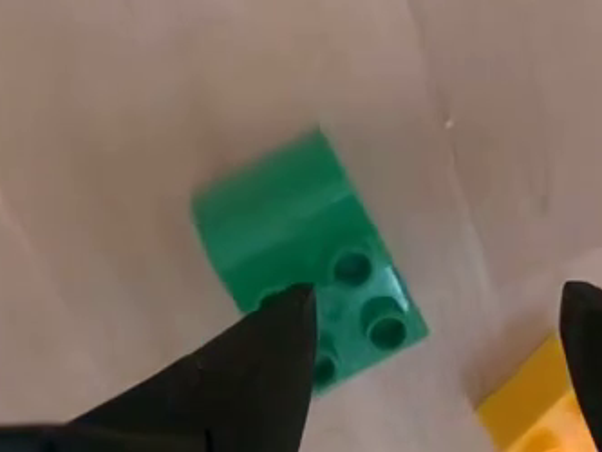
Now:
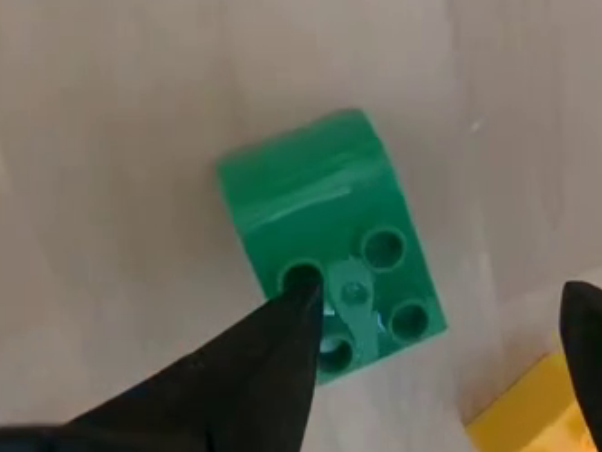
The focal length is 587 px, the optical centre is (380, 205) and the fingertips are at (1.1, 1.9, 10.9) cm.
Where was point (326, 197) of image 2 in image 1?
[290, 231]
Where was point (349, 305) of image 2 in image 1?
[327, 321]
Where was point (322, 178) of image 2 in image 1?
[285, 213]
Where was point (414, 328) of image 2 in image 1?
[393, 338]
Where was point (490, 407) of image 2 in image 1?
[497, 389]
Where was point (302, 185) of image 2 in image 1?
[267, 221]
